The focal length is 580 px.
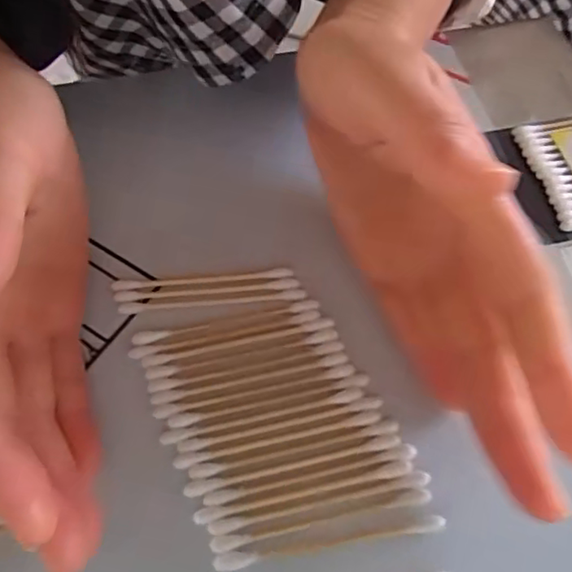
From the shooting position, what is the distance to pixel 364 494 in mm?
192

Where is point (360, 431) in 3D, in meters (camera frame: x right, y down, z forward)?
(0.025, 0.049, 0.200)

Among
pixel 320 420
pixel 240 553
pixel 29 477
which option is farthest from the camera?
pixel 320 420

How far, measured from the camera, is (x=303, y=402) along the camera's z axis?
0.206 meters

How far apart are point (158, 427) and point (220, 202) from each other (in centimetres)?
12.9

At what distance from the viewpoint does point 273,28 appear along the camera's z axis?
0.224 metres

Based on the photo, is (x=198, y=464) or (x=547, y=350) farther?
(x=198, y=464)

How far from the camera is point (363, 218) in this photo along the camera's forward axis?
21.1 centimetres

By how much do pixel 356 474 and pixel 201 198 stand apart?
0.156 meters

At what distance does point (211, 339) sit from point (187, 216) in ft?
0.309

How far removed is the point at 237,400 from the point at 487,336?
0.086 metres

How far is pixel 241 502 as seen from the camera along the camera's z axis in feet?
0.622

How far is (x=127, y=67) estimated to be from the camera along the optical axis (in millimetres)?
277

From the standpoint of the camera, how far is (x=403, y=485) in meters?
0.194

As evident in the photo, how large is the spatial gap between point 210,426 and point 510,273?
0.108 m

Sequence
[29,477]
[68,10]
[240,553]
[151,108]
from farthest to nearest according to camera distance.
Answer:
[151,108]
[68,10]
[240,553]
[29,477]

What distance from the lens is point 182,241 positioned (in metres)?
0.289

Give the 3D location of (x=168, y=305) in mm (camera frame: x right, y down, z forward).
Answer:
(-46, 8, 224)

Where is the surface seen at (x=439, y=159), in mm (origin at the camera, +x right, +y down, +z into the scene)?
(37, -31, 141)

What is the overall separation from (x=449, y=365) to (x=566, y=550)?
0.064 m

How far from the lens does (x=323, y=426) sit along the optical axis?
20.2cm

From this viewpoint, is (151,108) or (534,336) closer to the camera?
(534,336)
